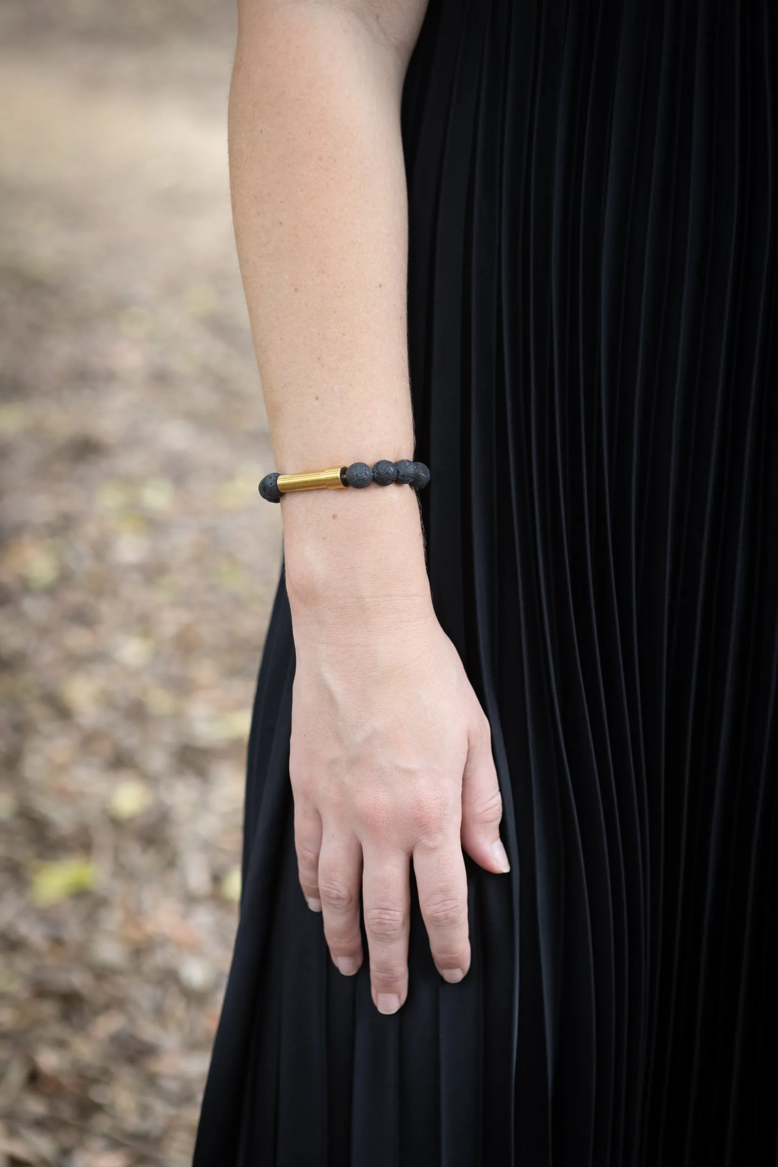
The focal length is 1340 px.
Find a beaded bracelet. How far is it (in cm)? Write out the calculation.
Location: (346, 477)
Endpoints: (259, 487), (428, 470)
Size in pixels = √((428 - 259)² + (487 - 470)²) = 170 px
True size ≈ 6.9 cm
Distance = focal length × true size / size in pixels = 1340 × 6.9 / 170 = 54.4 cm
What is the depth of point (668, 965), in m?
0.618
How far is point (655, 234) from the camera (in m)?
0.585
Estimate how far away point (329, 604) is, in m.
0.545
